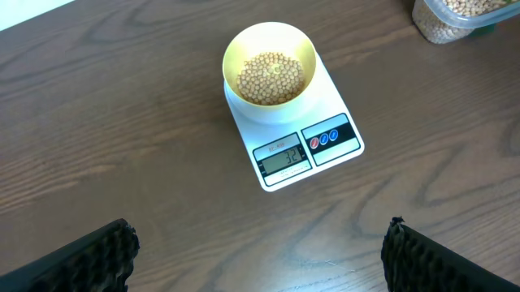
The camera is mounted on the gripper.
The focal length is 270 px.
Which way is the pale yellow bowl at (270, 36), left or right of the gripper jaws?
Right.

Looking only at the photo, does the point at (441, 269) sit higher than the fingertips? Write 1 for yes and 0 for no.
0.

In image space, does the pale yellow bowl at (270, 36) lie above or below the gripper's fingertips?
In the image, the pale yellow bowl at (270, 36) is above the gripper's fingertips.

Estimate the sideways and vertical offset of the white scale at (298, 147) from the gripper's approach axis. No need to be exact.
You'd move 5 centimetres to the right and 9 centimetres down.

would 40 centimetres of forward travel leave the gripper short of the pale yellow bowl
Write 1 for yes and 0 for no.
0

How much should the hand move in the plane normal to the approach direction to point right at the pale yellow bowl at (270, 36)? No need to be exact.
Right: 1 centimetre and up: 5 centimetres.

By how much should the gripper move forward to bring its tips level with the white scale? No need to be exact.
25 centimetres.

